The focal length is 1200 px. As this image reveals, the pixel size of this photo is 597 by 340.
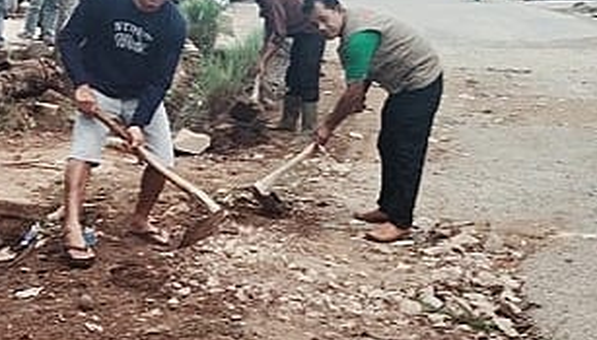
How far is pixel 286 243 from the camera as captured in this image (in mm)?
6287

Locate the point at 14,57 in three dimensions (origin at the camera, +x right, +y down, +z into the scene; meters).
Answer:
(-2.50, -0.99, 10.41)

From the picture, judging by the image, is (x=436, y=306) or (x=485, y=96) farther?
(x=485, y=96)

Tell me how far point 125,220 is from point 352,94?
4.61ft

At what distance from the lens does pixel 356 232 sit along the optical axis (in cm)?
677

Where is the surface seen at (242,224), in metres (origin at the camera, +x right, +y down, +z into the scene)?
(-0.31, 0.30, 6.64)

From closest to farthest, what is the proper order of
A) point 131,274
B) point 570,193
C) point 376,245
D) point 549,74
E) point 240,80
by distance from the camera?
point 131,274 < point 376,245 < point 570,193 < point 240,80 < point 549,74

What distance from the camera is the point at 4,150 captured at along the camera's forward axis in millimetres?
8450

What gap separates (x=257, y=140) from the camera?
975cm

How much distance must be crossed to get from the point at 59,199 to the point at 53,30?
537cm

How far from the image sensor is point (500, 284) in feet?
19.4

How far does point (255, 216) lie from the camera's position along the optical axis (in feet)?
22.6

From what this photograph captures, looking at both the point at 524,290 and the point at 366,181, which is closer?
the point at 524,290

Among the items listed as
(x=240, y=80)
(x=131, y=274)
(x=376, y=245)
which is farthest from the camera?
(x=240, y=80)

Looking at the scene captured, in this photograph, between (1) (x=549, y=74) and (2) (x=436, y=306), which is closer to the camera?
(2) (x=436, y=306)

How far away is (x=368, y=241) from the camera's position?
6.56 meters

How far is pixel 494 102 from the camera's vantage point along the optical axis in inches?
508

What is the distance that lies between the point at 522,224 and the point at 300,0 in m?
3.73

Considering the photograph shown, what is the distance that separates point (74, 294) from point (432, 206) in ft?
10.2

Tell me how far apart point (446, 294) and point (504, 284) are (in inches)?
14.9

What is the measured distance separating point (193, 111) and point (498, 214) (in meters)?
3.29

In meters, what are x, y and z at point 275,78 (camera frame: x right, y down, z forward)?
(-0.23, -0.89, 11.65)

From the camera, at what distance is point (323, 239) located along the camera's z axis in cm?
652
